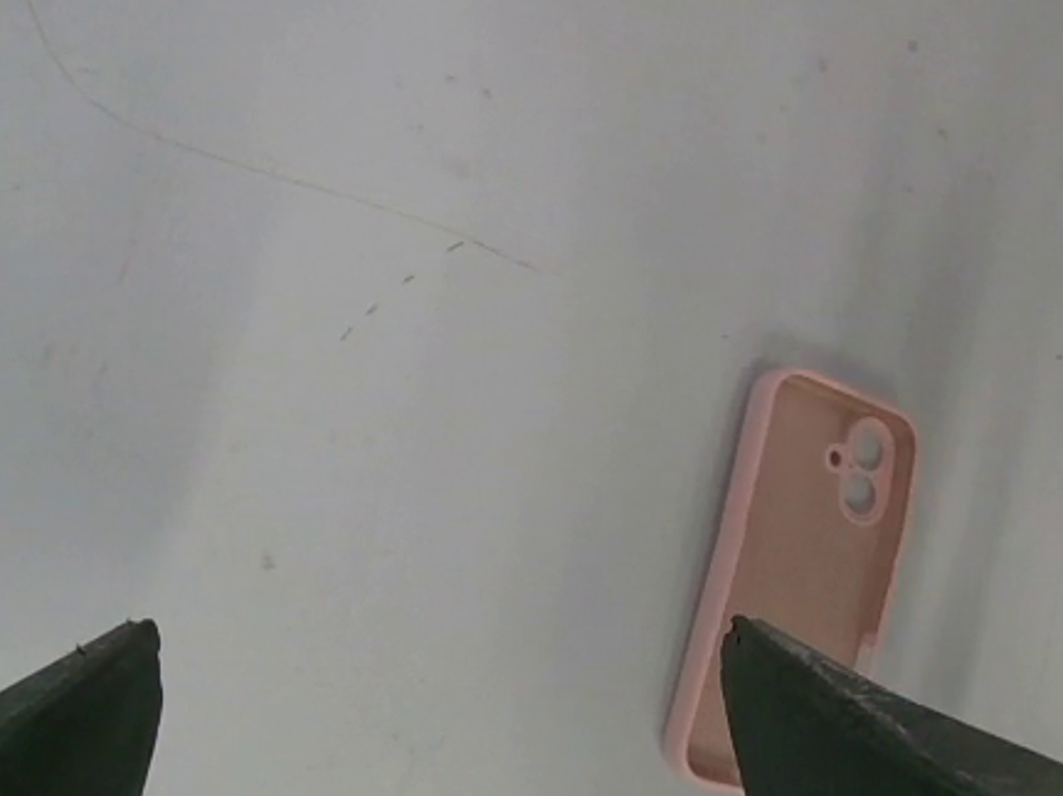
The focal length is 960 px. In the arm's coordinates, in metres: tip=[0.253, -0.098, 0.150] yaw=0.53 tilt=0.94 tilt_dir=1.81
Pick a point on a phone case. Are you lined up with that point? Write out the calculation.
Phone case: pixel (815, 526)
Spot straight below the gripper: (266, 583)
Gap right in the image ≈ 0.202 m
Gap up in the image ≈ 0.014 m
Image right, in the arm's axes = (cos(yaw), sin(yaw)) = (cos(0.53), sin(0.53)) = (0.863, 0.506)
Image up, in the arm's axes = (-sin(yaw), cos(yaw)) = (-0.506, 0.863)
Move = gap right × image right + gap up × image up = 0.202 × (0.863, 0.506) + 0.014 × (-0.506, 0.863) = (0.167, 0.114) m
Goal = tip + move = (0.253, -0.098) + (0.167, 0.114) = (0.420, 0.016) m
Distance to move = √(0.167² + 0.114²) = 0.202 m
Lined up (within 0.02 m)? 0.202 ≥ 0.02, so no
